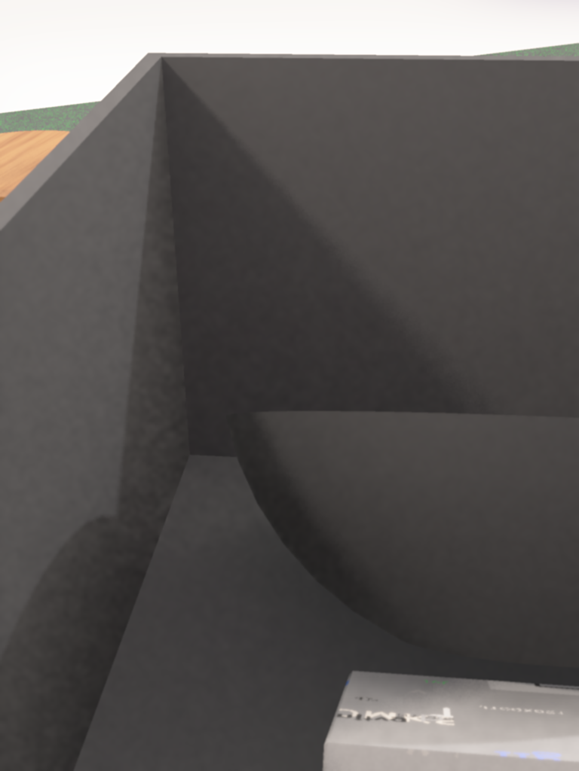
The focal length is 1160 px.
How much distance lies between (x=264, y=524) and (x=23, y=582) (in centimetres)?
16.7

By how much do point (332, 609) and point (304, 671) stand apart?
3.3 cm

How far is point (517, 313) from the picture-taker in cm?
44.3

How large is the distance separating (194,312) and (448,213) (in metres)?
0.107

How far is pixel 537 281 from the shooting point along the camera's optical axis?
0.436 meters

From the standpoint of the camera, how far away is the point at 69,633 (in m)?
0.331

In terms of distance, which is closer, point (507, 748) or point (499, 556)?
point (507, 748)

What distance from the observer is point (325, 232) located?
1.433ft

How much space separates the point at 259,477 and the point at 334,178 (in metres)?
0.146

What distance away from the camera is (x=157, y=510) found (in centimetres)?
43.6

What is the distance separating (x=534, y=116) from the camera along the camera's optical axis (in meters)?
0.407

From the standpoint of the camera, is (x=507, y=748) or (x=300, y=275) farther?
(x=300, y=275)

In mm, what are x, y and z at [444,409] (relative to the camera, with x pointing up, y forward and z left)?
(-10, 467, -62)

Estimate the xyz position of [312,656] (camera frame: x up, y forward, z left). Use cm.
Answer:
(-8.9, 38.2, -0.8)

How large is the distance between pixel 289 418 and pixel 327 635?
0.121m

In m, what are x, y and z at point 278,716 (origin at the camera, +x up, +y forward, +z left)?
(-0.102, 0.359, 0.003)

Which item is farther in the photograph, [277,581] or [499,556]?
[277,581]

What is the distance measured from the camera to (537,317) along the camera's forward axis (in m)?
0.443

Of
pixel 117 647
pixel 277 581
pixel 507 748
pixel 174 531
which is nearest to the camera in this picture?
pixel 507 748

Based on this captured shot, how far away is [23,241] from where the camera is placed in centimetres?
28.0

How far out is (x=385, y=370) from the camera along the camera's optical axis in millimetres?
462

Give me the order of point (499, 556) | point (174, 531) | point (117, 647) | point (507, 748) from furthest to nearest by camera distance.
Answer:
point (174, 531) → point (117, 647) → point (499, 556) → point (507, 748)

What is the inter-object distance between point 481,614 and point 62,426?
12.2 cm
